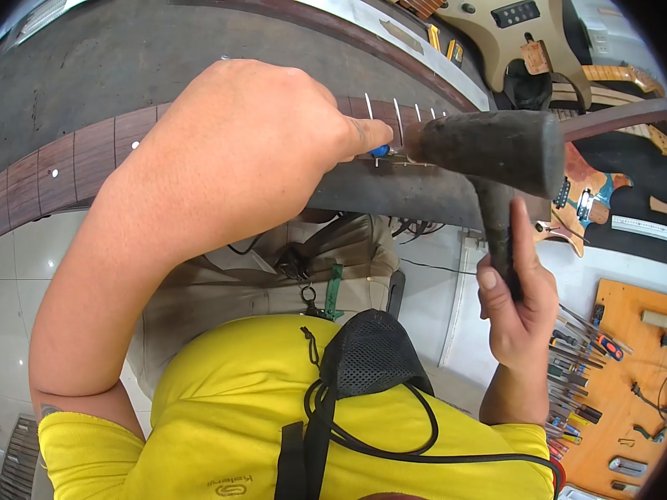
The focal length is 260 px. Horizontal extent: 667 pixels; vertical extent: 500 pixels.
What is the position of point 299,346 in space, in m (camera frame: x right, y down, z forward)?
(-0.040, 0.117, 0.293)

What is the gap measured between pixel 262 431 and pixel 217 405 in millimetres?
55

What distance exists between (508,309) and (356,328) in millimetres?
167

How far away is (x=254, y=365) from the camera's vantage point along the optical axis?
25.5 centimetres

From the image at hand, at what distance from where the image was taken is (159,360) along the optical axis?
0.288 meters

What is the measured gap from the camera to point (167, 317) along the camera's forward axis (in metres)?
0.299

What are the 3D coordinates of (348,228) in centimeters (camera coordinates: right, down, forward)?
(3.4, -4.8, 57.0)

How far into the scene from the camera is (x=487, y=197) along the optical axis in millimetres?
134

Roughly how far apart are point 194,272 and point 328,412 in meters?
0.289

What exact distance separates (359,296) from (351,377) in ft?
0.903

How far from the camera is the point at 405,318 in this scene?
1.051 m

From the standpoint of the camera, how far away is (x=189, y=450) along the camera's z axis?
5.12 inches

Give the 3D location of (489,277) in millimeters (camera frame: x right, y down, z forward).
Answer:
(124, 20, 176)

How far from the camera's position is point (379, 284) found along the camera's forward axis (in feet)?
1.746

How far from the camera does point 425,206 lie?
11.68 inches

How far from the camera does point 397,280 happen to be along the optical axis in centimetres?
101.7
